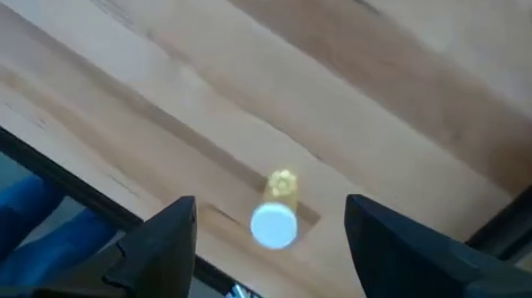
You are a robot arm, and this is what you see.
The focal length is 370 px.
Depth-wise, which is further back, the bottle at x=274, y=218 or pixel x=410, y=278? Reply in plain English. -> I'd go with the bottle at x=274, y=218.
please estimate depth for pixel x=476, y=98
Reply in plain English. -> Roughly 23.4 centimeters from the viewpoint.
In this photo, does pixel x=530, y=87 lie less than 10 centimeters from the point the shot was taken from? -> no
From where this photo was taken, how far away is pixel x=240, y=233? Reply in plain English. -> Around 29.5 centimeters.
